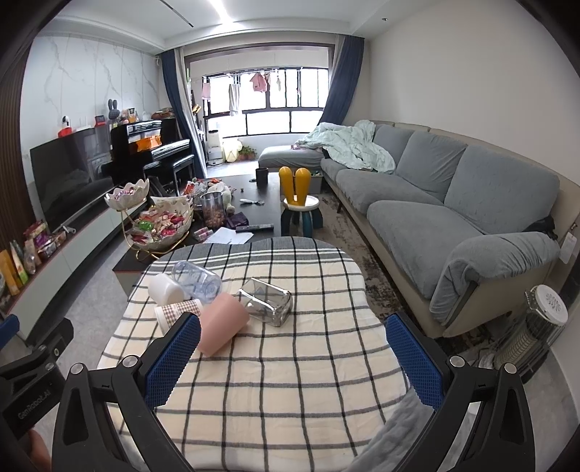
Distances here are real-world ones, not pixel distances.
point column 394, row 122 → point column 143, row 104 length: 3442 mm.
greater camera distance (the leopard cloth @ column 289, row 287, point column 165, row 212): No leopard cloth visible.
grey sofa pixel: column 453, row 203
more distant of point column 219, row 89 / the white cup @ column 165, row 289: Point column 219, row 89.
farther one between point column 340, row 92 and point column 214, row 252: Point column 340, row 92.
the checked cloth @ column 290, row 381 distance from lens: 312 mm.
